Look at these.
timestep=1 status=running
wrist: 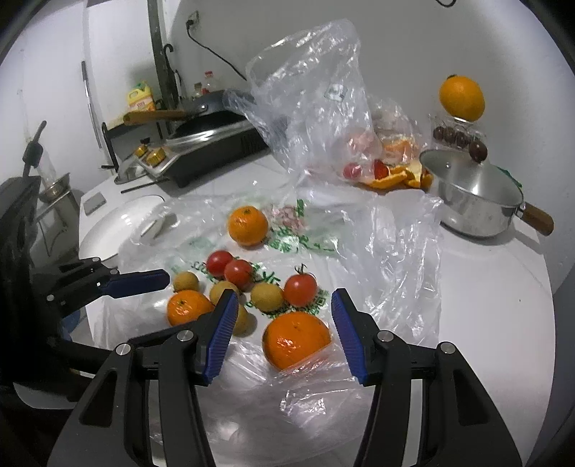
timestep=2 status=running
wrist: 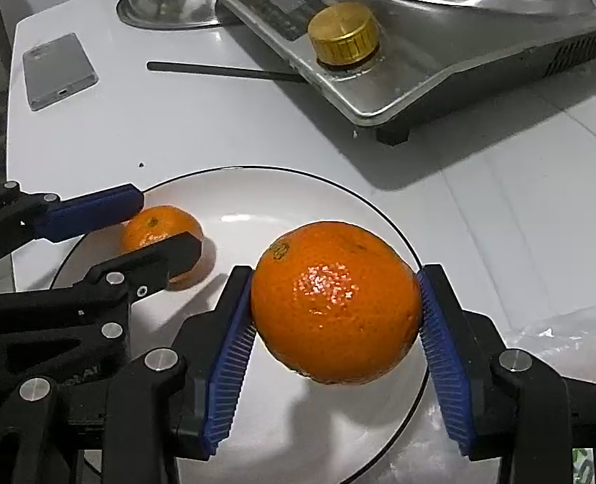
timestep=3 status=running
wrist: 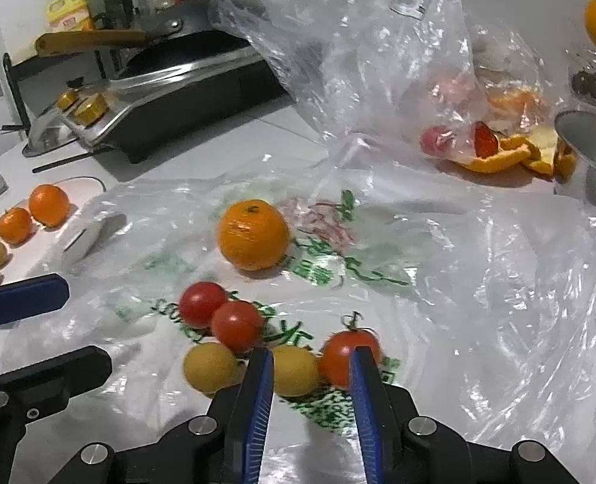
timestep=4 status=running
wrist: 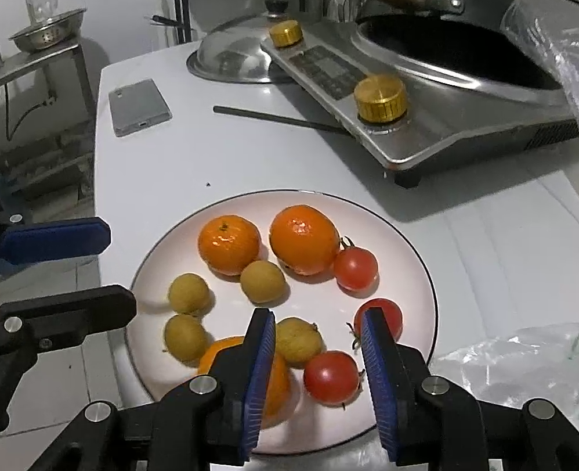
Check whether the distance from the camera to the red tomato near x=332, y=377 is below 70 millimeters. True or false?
false
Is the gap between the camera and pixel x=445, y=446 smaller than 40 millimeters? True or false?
false
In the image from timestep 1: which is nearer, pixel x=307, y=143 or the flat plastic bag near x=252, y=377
the flat plastic bag near x=252, y=377
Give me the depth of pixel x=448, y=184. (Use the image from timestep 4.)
308 millimeters
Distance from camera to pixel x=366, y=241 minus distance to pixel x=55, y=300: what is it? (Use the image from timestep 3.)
62 millimeters
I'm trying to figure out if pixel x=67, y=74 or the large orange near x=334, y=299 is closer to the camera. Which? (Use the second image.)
the large orange near x=334, y=299
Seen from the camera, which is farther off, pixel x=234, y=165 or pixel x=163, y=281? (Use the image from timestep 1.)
pixel x=234, y=165
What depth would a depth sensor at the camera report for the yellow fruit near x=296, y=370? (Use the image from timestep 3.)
150 millimeters
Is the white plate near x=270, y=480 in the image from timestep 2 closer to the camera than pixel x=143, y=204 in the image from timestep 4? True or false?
true
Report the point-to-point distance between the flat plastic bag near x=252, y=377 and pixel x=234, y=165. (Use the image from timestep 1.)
436 millimeters
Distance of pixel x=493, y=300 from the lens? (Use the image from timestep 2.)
211 millimeters
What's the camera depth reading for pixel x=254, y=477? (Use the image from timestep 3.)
71 millimeters
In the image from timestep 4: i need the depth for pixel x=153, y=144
377 millimeters
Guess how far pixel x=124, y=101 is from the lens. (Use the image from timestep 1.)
844 millimeters
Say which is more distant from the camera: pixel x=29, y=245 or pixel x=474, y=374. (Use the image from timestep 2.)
pixel x=29, y=245
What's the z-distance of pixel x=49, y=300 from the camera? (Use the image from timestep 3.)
143 millimeters
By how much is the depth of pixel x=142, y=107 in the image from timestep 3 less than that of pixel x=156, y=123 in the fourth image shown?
67 millimeters
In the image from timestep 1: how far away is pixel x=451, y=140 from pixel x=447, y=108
64 millimeters
